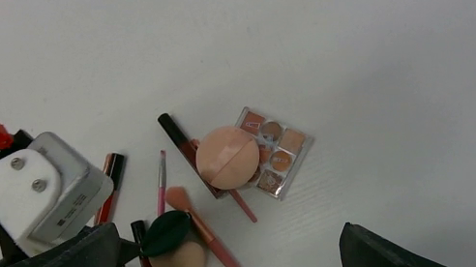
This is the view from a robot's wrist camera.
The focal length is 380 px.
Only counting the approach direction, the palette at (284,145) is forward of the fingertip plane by 16.7 centimetres.
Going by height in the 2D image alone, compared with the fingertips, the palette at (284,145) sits higher.
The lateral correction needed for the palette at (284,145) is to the right.
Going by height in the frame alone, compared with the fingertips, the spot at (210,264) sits lower.
